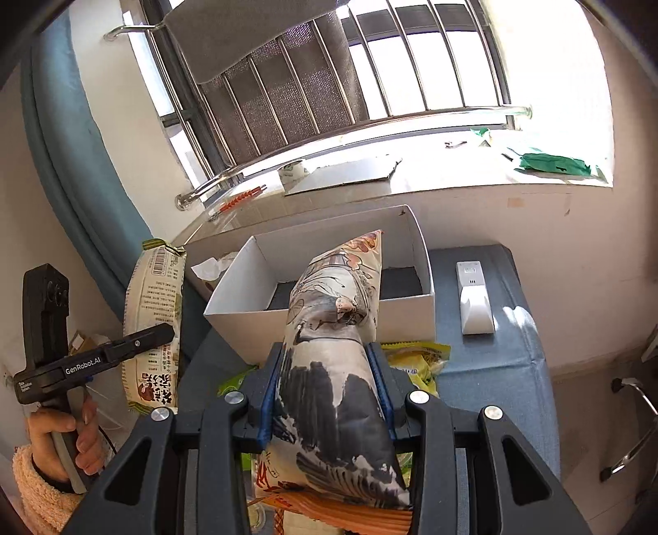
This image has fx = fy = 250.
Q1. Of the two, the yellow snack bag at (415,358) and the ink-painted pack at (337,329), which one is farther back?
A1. The yellow snack bag.

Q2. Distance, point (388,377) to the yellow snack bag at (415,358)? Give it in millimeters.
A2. 169 millimeters.

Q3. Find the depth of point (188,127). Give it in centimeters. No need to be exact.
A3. 80 centimeters.

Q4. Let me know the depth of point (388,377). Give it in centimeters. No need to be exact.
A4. 9 centimeters.

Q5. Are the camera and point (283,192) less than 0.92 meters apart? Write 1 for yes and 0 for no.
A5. 1

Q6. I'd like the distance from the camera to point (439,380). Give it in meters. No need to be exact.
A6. 0.26 meters.

